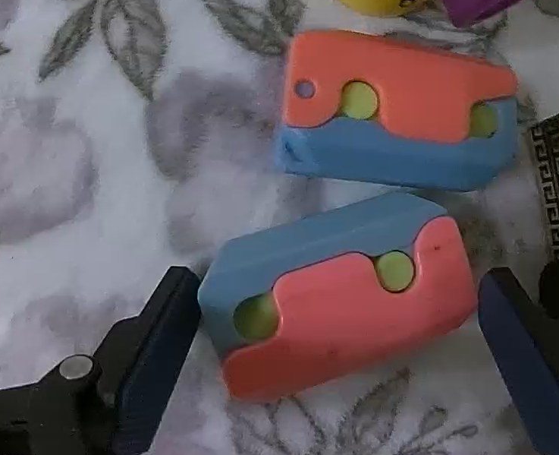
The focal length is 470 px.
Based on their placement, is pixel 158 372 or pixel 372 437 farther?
pixel 372 437

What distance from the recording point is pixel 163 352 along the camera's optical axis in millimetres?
97

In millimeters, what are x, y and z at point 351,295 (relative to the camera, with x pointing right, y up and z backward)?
(17, -17, -113)

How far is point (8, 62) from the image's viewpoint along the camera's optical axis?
125 millimetres

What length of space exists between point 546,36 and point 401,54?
7.8 cm

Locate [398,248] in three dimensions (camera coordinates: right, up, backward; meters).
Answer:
(0.030, -0.006, -0.118)

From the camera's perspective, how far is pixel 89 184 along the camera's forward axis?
0.415 ft

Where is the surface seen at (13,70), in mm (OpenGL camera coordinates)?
(-86, 45, -125)

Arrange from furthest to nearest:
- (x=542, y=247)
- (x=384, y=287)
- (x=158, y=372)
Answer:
(x=542, y=247), (x=384, y=287), (x=158, y=372)

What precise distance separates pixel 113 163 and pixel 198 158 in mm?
25

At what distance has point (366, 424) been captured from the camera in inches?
5.19

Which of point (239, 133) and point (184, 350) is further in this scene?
point (239, 133)

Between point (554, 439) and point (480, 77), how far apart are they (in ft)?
0.324

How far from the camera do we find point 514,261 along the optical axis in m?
0.140

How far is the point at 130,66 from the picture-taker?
12.9 centimetres

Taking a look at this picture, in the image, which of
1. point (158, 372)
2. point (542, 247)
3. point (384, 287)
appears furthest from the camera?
point (542, 247)

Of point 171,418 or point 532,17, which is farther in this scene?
point 532,17

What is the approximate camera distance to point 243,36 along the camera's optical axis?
5.25 inches

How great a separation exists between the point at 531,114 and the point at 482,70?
0.125 ft

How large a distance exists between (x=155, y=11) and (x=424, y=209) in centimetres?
10.1

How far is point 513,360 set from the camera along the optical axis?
90 millimetres

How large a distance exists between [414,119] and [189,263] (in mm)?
73

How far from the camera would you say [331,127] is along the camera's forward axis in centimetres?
11.5
